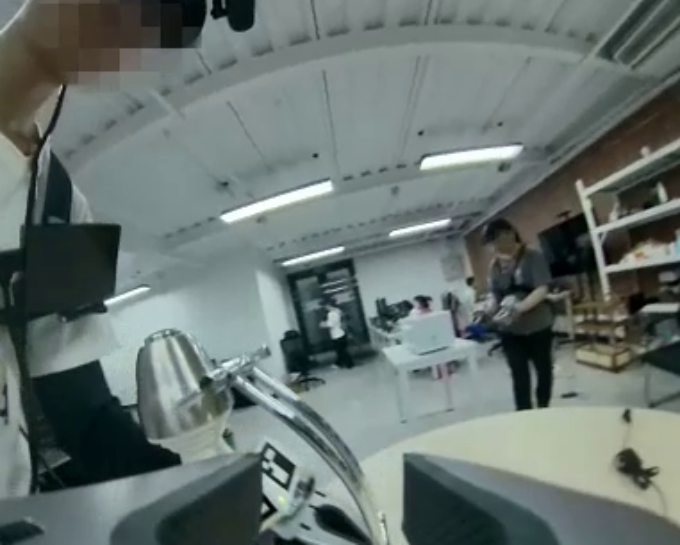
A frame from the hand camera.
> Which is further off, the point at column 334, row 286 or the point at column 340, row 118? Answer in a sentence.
Ranking the point at column 334, row 286 and the point at column 340, row 118 by depth, the farther comes out as the point at column 334, row 286.
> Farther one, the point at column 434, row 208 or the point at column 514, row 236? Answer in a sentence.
Out of the point at column 434, row 208 and the point at column 514, row 236, the one further from the camera is the point at column 434, row 208.
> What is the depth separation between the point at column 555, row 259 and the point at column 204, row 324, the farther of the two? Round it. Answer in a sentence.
Relative to the camera, the point at column 204, row 324 is deeper than the point at column 555, row 259 by 1.0 m.
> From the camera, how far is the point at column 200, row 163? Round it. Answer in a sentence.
The camera depth at the point at column 200, row 163 is 2.3 m.
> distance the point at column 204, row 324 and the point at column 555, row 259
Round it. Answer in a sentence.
Measured point to point, the point at column 204, row 324 and the point at column 555, row 259 are 5.5 m apart.
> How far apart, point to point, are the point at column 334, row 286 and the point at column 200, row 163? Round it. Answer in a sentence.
The point at column 334, row 286 and the point at column 200, row 163 are 3.1 m apart.
